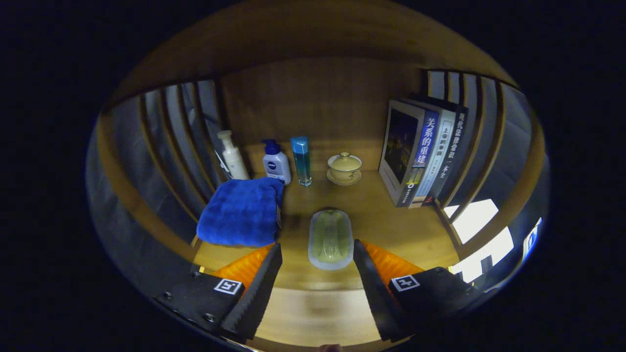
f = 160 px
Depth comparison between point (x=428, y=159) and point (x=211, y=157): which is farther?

point (x=211, y=157)

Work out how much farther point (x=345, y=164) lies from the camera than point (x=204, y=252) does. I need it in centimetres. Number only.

14.1

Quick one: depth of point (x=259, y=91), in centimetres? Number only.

33.6

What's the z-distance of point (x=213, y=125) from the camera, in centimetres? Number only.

34.3

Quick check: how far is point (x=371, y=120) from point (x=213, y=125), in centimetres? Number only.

42.9

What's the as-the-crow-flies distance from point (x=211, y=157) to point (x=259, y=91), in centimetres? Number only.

23.6

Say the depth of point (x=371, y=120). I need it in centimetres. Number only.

38.0

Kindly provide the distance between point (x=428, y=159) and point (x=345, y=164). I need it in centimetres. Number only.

20.4

